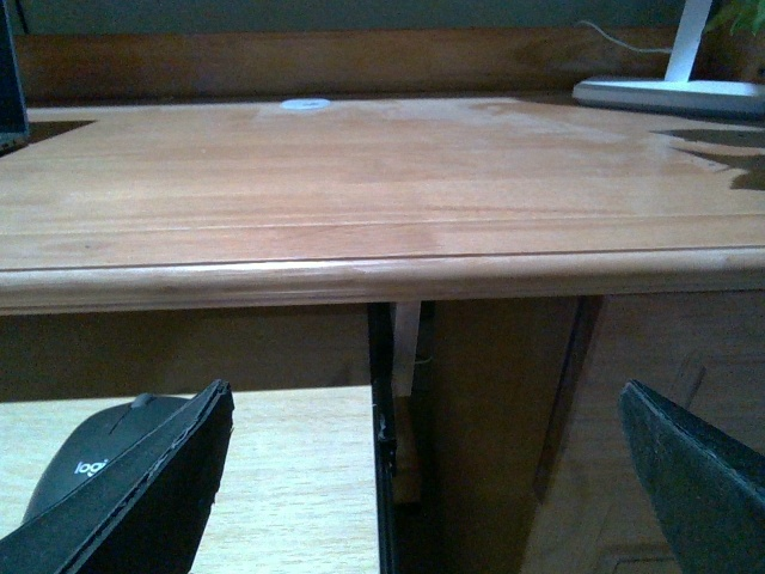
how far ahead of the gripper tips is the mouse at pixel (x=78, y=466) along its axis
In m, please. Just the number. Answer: 0.054
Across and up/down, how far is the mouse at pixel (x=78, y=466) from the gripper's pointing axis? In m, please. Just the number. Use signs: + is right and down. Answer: (-0.132, 0.087)
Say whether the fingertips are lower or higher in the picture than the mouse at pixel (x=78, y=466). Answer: higher
